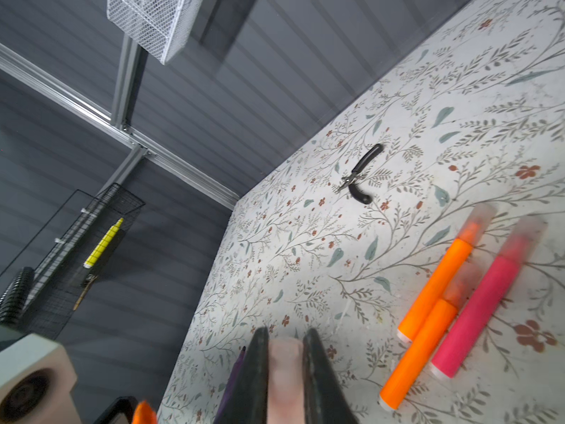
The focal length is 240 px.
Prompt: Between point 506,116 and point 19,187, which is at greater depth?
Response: Point 19,187

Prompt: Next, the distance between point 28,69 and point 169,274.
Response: 68.6 cm

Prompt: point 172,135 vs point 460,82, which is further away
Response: Point 172,135

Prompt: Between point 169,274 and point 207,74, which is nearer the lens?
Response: Point 207,74

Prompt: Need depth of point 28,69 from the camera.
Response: 69.1 cm

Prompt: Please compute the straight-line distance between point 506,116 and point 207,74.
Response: 60.9 cm

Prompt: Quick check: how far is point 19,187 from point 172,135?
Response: 39.7 cm

